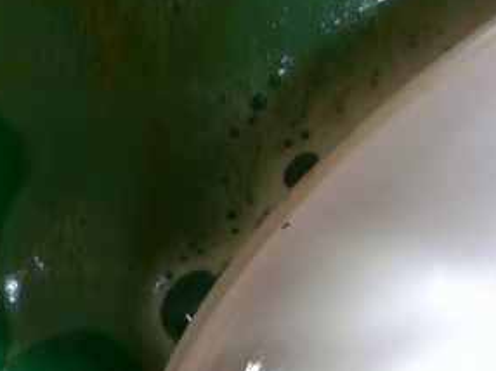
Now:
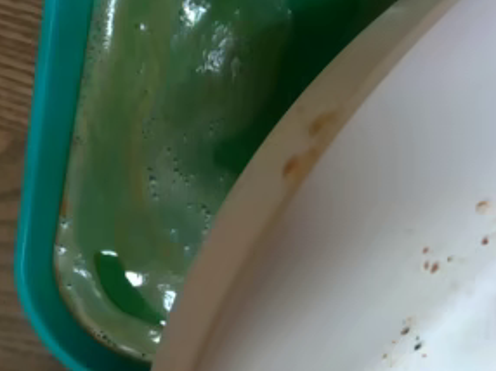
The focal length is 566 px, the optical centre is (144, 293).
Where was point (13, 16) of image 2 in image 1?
out of view
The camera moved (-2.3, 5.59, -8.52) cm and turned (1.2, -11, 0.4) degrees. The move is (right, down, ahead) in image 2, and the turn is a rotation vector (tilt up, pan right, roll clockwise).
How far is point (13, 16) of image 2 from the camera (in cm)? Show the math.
Same point in image 1: out of view, so can't triangulate
Estimated depth: about 17.6 cm
